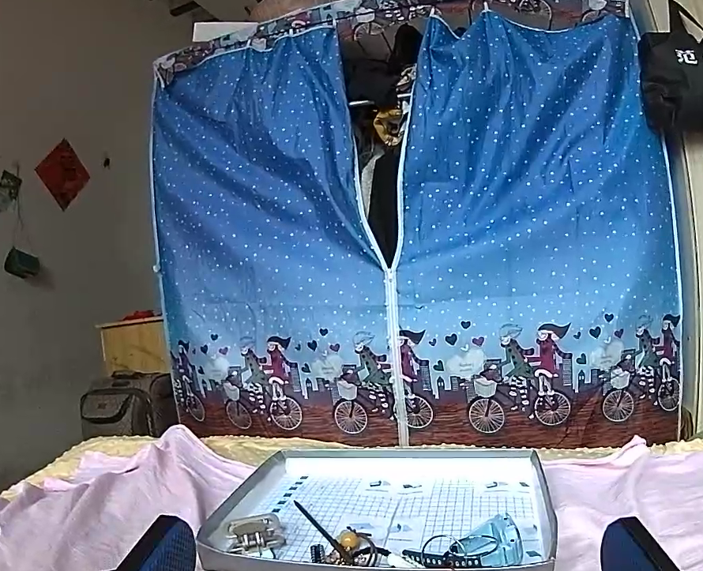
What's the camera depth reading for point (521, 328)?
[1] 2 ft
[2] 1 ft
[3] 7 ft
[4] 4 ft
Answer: [4]
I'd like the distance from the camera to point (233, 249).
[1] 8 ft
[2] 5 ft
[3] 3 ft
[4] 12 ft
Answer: [2]
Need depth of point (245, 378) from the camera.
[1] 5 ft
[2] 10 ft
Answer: [1]
